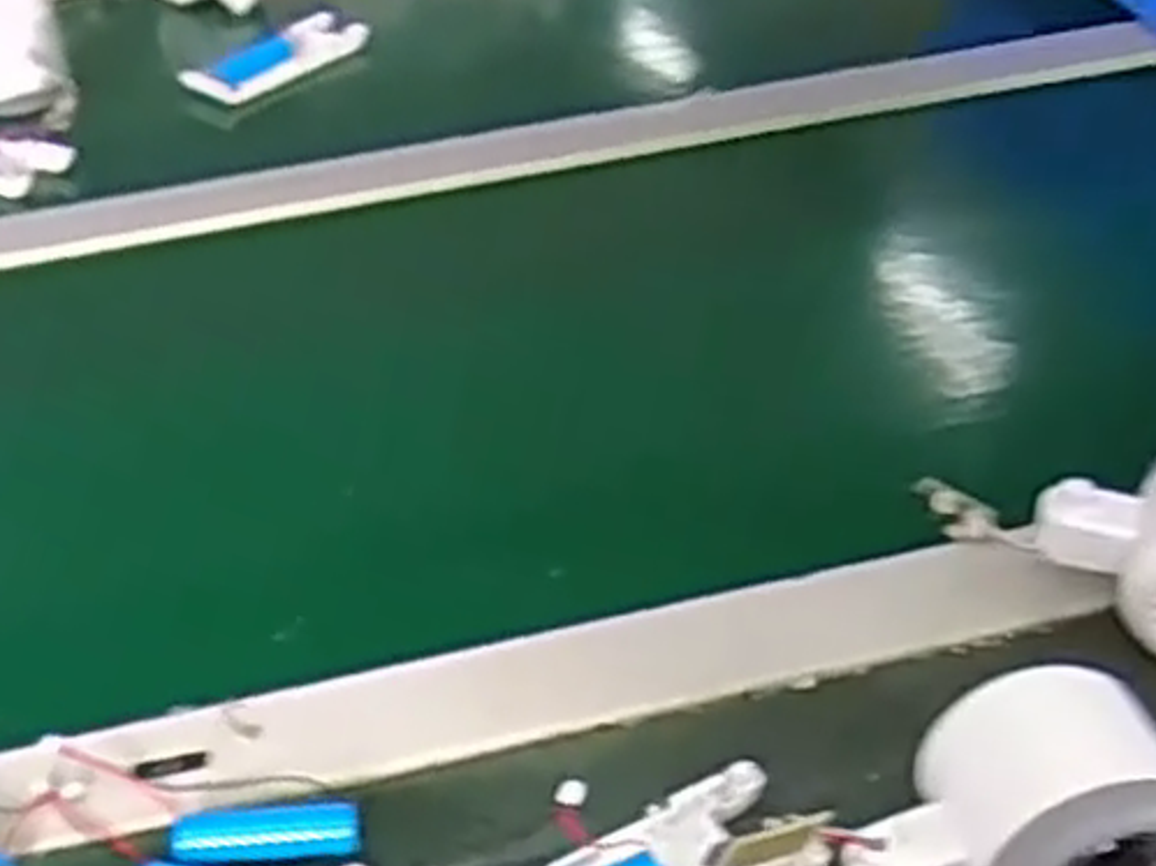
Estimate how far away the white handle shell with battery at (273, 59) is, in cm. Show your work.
Opposite edges: (198, 95), (362, 22)
True size ≈ 10.1 cm
Size in pixels = √((362 - 198)² + (95 - 22)²) = 180 px
Focal length ≈ 1510 px
Depth = focal length · true size / size in pixels = 1510 · 10.1 / 180 = 84.7 cm
